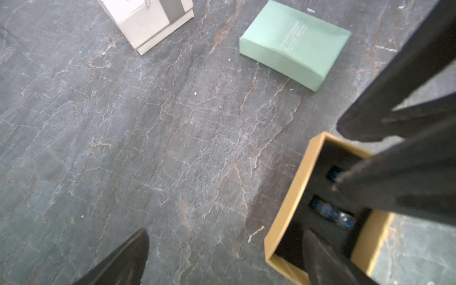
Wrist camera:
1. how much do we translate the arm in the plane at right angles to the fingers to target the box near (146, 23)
left by 7.7 cm and up by 11.5 cm
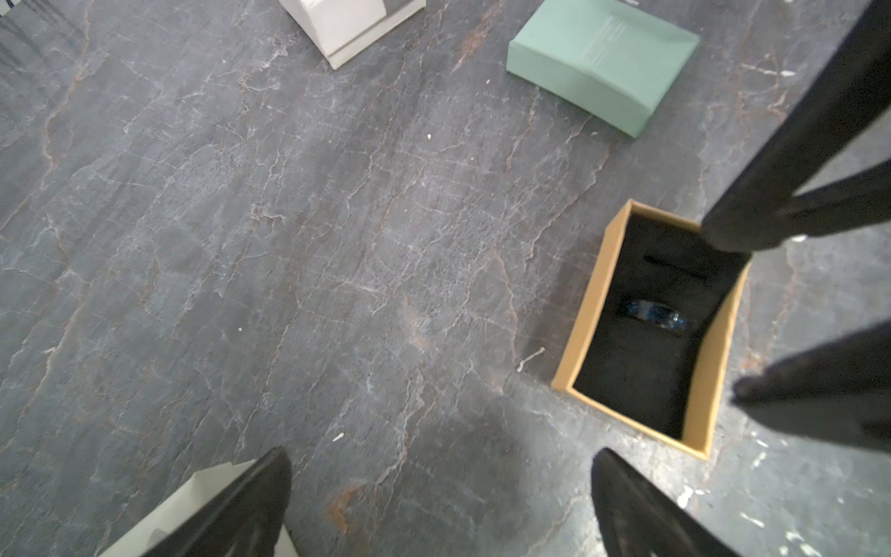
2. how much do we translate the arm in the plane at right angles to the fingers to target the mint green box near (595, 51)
right by 7.8 cm and up by 11.4 cm
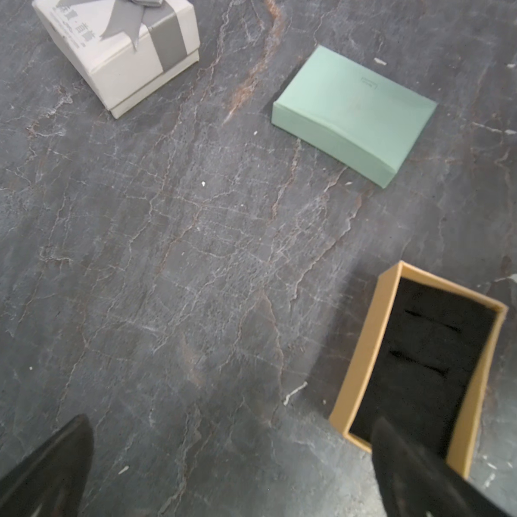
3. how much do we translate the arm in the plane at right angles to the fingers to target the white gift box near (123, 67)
left by 6.6 cm and up by 10.6 cm
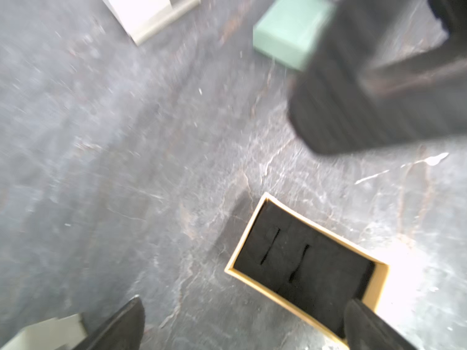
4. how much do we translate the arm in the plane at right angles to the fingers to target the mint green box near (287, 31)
right by 3.3 cm and up by 11.5 cm
